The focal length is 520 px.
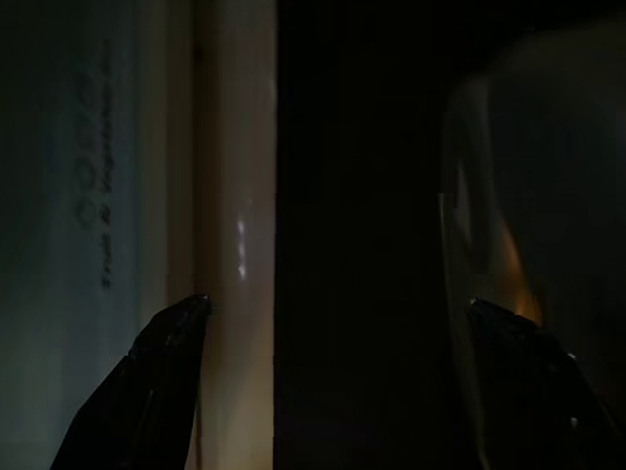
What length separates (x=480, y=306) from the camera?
0.107 meters

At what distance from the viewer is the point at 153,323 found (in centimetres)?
9.4

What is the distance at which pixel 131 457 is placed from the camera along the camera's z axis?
0.227ft

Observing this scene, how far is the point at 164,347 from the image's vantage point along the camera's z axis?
86 millimetres

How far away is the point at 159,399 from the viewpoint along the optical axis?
7.7 cm

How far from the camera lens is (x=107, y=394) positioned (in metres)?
0.077

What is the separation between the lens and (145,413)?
0.075 m
